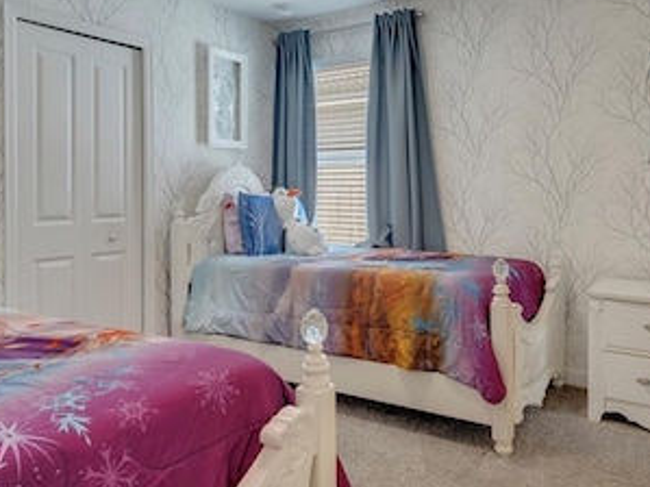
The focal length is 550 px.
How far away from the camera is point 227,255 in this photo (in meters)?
3.50

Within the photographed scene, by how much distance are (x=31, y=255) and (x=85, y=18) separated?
133cm

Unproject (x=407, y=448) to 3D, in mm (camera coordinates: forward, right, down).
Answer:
(2546, 386, 896)

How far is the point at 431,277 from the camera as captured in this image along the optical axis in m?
2.61

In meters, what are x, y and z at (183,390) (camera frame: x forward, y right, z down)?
(1.25, -0.29, 0.30)

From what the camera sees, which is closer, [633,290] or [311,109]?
[633,290]

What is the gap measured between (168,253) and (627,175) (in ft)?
9.23

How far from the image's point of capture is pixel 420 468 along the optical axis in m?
2.37

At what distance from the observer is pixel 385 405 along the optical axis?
3069 millimetres

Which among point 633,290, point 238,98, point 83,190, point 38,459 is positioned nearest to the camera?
point 38,459

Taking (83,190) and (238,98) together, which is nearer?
(83,190)

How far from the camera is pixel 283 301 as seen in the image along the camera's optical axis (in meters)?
3.04

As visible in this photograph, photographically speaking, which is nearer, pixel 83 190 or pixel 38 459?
pixel 38 459

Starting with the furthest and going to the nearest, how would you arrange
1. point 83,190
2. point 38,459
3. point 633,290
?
point 83,190
point 633,290
point 38,459

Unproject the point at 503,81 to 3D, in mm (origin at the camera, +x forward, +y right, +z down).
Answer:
(3318, 1145, -1041)

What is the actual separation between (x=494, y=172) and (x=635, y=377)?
1424mm

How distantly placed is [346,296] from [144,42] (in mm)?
1995

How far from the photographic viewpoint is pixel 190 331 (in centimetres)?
346

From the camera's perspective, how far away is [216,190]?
12.1 feet

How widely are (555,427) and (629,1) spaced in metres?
2.34

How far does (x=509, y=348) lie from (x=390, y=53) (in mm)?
2170

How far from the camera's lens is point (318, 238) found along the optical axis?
3.50 meters

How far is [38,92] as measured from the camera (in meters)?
2.96
